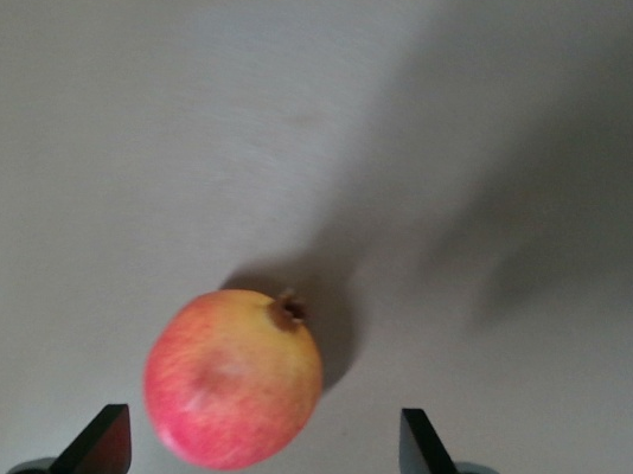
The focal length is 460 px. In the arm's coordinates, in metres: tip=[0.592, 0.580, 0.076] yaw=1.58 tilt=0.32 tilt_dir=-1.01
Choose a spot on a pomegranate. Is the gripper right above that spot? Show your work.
Pomegranate: at (234, 378)
Where the gripper would land: (280, 394)
Offset right in the picture ≈ -0.017 m
Offset up in the picture ≈ 0.008 m
Picture right, in the arm's axes = (cos(yaw), sin(yaw)) = (cos(1.58), sin(1.58)) = (-0.009, 1.000)
Picture up, in the arm's axes = (-sin(yaw), cos(yaw)) = (-1.000, -0.009)
Move = offset right · picture right + offset up · picture up = -0.017 · (-0.009, 1.000) + 0.008 · (-1.000, -0.009) = (-0.008, -0.017) m
Goal = tip + move = (0.592, 0.580) + (-0.008, -0.017) = (0.584, 0.563) m
Length of the move = √((-0.008)² + (-0.017)²) = 0.019 m
Lined up (within 0.02 m)? 0.019 < 0.02, so yes
